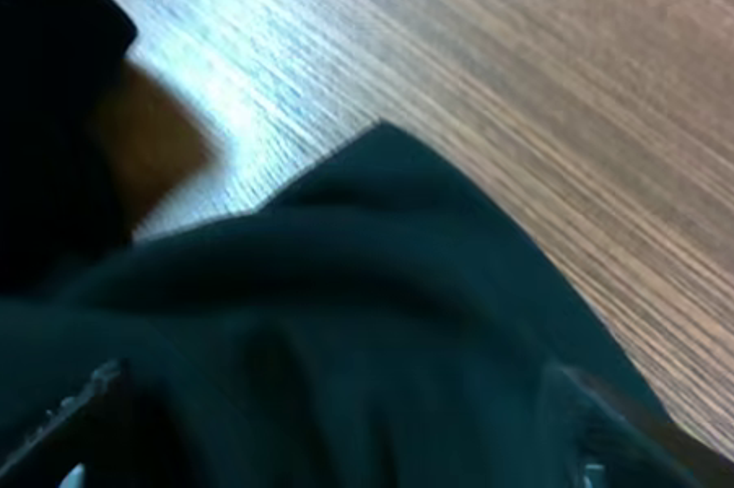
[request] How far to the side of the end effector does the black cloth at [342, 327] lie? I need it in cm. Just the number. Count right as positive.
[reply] -0.2
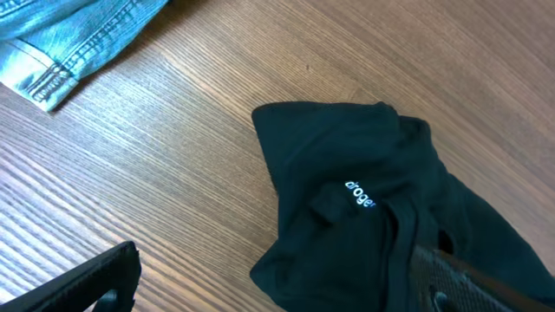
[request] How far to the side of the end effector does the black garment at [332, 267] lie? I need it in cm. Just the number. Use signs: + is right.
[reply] 4.4
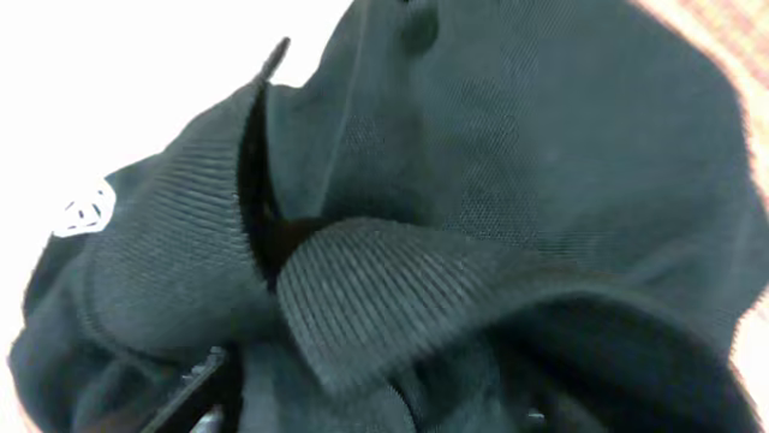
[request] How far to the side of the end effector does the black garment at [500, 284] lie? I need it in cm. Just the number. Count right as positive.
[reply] 2.2
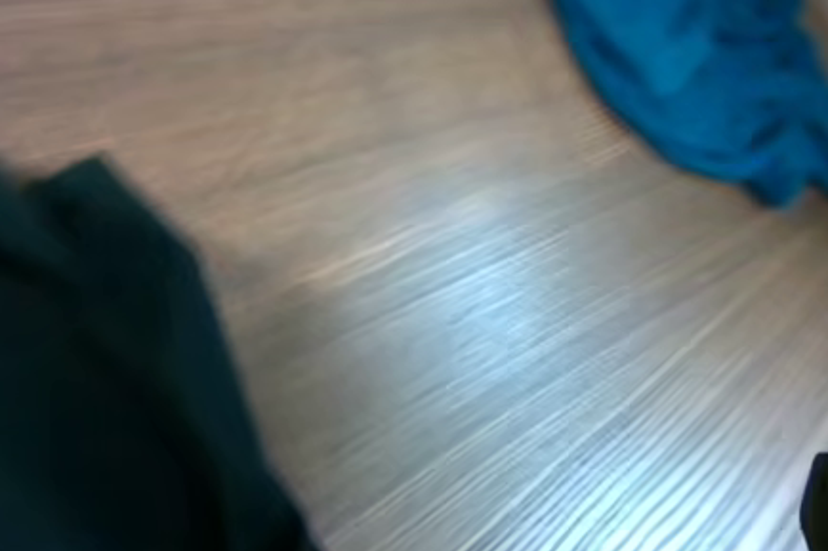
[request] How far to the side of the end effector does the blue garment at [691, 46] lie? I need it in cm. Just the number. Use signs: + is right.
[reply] 12.6
